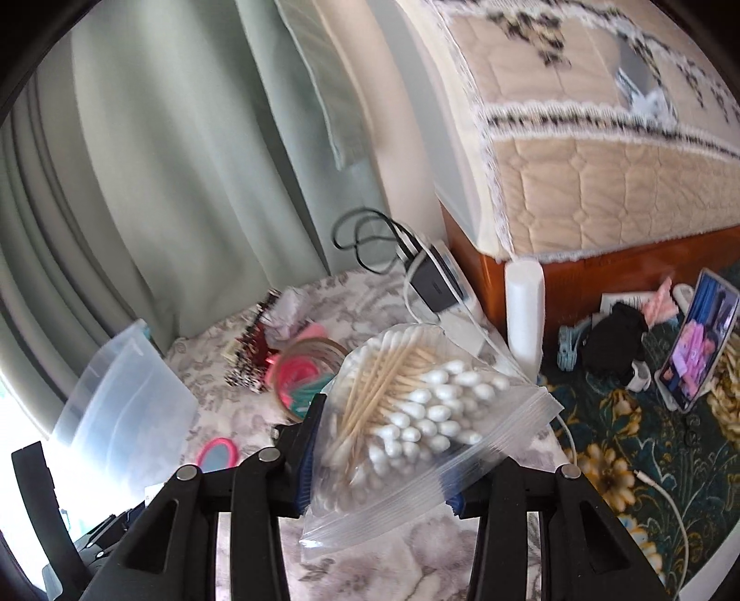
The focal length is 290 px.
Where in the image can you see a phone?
(699,352)

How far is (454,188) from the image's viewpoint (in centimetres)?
28.3

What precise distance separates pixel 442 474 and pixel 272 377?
0.25m

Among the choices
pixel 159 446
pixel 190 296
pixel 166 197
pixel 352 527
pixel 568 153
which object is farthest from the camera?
pixel 190 296

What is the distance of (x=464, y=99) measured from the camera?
0.19 m

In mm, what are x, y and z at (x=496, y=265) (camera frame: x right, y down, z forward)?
(128, -63, 278)

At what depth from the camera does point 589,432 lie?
23.4 cm

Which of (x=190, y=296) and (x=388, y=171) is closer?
(x=388, y=171)

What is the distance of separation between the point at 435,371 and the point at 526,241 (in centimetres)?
23.6

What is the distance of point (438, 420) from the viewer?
79 millimetres

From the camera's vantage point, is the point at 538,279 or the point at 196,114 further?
the point at 196,114

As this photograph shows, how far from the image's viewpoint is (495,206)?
0.795 ft

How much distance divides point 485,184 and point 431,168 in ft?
0.48

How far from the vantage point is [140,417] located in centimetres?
26.2

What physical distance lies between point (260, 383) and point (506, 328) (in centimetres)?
30.6

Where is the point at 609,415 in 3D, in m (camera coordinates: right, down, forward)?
(0.273, 0.105, 0.235)

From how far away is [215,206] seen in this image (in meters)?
0.40

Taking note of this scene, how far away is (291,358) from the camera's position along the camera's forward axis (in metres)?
0.31

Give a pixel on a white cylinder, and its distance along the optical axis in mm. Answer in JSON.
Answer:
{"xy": [525, 315], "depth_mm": 242}
